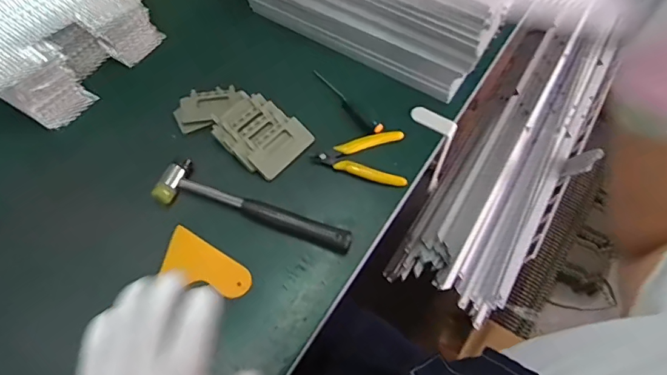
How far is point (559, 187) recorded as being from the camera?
79.6 cm

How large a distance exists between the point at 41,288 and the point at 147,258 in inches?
4.35

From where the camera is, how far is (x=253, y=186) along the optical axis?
582 mm

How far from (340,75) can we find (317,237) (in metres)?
0.317

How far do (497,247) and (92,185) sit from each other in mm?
563

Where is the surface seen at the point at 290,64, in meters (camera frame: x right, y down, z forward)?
(-0.069, -0.197, 0.758)

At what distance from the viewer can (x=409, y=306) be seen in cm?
85.8

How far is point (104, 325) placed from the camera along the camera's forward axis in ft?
0.920

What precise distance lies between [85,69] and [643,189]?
0.671m

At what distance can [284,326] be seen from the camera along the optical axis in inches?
19.94

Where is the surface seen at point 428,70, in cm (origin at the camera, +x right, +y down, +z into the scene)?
(12.8, -15.8, 63.9)

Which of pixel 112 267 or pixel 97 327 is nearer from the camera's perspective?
pixel 97 327

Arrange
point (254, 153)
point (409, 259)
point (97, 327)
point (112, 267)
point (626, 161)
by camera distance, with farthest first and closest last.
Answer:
point (409, 259), point (254, 153), point (112, 267), point (626, 161), point (97, 327)

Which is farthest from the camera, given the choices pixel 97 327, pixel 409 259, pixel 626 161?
pixel 409 259

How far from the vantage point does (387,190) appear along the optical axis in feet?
1.916

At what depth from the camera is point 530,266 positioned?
0.853 m

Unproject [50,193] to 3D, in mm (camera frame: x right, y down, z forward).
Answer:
(-337, 7, 562)

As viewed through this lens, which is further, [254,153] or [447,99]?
[447,99]

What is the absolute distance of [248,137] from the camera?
1.949 feet

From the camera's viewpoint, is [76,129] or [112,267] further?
[76,129]

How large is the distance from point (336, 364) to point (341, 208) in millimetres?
185

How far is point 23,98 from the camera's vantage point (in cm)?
57.4

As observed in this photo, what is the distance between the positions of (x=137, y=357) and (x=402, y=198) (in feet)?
1.273
